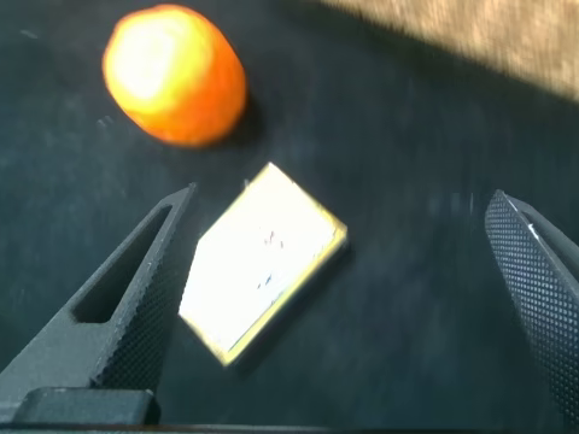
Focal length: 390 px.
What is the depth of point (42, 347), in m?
0.071
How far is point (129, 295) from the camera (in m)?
0.083
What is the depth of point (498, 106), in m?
0.233
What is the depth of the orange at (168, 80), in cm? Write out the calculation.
Actual size ≈ 6.6 cm
Opposite edges: (131, 118), (218, 31)
Apparent size = √((218 − 131)² + (118 − 31)²) = 123 px
Distance = focal length × actual size / apparent size = 390 × 6.6 / 123 = 20.9 cm
